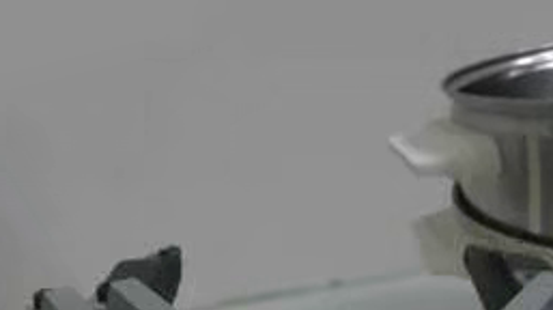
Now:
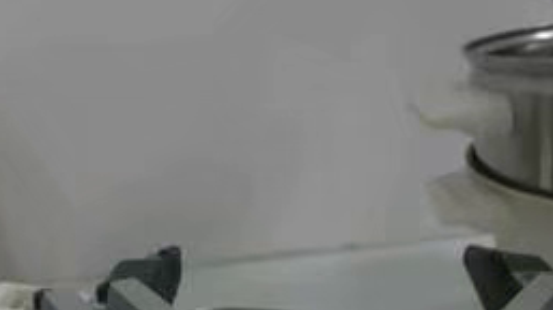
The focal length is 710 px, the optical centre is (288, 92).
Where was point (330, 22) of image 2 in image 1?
[302, 55]
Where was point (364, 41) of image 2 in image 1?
[338, 73]
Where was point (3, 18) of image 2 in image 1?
out of view
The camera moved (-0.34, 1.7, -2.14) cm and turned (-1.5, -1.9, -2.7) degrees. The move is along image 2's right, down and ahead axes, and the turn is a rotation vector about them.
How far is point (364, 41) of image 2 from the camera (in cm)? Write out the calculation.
Same point in image 1: (338, 73)
Lens distortion: small
Corrected for the turn = (338, 73) rotated by (1.5, 1.9, 2.7) degrees = (363, 57)
Disparity in y = 57 - 41 = 16 px
Pixels from centre = 57 - 92 = -35 px
Depth = (focal length * move down - pixels from centre * move ahead) / disparity = (710 * 1.7 - (-35) * (-2.14)) / 16 = (1207 - 74.9) / 16 = 1132.1 / 16 = 70.8 cm
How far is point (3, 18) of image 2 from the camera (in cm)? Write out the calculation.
Same point in image 1: out of view, so can't triangulate
Estimated depth ~ 69.7 cm
